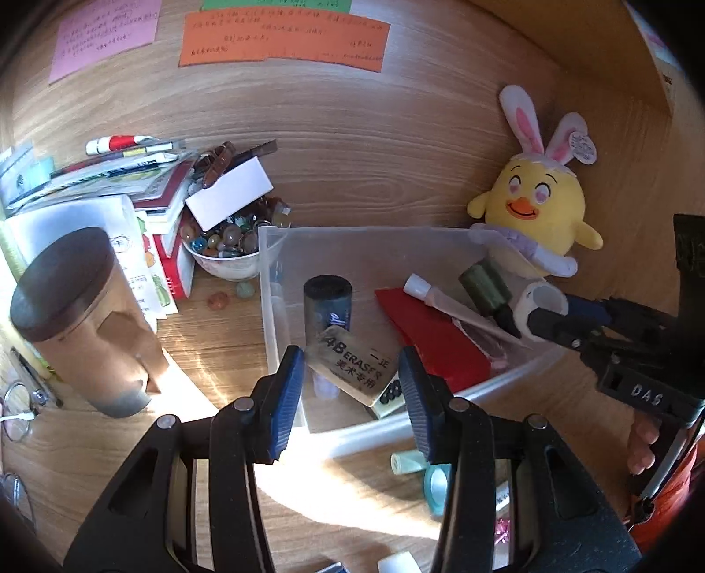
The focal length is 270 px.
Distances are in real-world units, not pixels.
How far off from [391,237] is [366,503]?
0.213 metres

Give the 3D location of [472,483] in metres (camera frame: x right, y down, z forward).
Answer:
(0.028, 0.046, 0.046)

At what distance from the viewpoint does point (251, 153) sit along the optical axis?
0.662ft

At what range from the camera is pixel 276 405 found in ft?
0.256

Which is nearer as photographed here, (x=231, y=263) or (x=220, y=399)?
(x=220, y=399)

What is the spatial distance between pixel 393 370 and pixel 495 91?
0.388m

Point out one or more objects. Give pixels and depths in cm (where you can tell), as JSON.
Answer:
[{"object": "tape roll", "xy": [435, 485], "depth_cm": 13.4}, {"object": "black-capped bottle", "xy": [328, 303], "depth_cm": 13.3}, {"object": "brown jar", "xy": [79, 318]}, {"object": "clear plastic box", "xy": [272, 264]}, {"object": "white bandage roll", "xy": [540, 303]}, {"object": "dark green bottle", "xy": [484, 287], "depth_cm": 25.7}]

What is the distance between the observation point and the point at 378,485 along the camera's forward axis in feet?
0.472

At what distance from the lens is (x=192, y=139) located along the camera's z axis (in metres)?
0.214

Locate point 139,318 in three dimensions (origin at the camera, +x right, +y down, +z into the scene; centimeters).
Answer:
(-13.9, 2.1, 13.6)

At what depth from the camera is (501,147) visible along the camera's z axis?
334mm

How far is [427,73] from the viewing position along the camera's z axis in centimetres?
23.7

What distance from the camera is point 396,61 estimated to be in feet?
0.723

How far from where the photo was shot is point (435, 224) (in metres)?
0.406

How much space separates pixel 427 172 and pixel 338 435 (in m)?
0.339

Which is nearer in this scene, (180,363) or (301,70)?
(180,363)

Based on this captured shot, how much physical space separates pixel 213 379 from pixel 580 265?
19.76 inches

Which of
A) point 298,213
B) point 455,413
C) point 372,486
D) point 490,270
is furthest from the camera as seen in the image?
point 298,213
